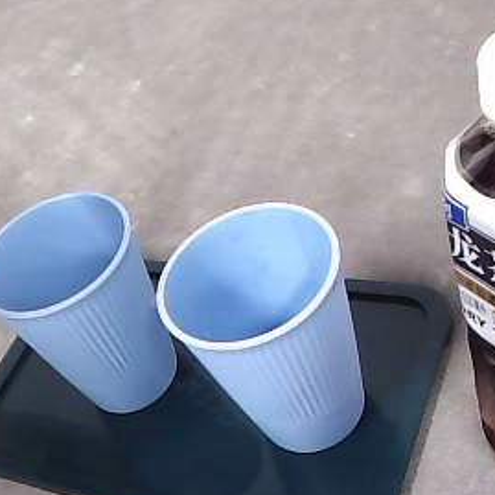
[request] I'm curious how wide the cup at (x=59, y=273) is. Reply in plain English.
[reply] From the image, the width of the cup at (x=59, y=273) is estimated at 2.9 inches.
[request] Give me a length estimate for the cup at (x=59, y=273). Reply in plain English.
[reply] From one end to the other, the cup at (x=59, y=273) is roughly 4.7 inches.
